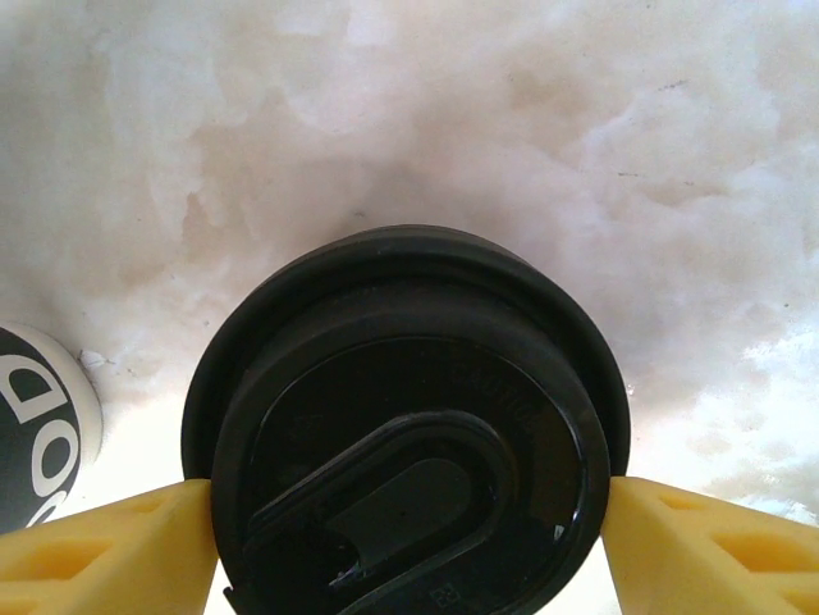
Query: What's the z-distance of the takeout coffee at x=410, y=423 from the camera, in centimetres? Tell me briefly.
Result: It's 8.6 cm away.
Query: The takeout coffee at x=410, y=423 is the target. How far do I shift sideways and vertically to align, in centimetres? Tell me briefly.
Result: The offset is 0.1 cm left and 1.8 cm up.
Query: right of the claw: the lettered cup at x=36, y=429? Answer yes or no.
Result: no
